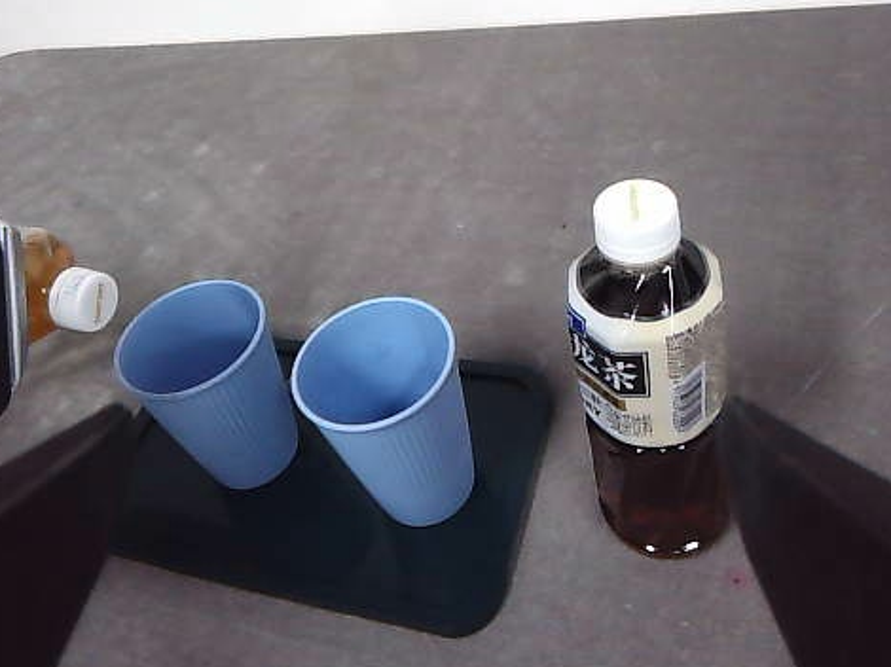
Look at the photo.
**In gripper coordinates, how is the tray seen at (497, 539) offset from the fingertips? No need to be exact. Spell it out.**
one inch to the right / ten inches down / ten inches forward

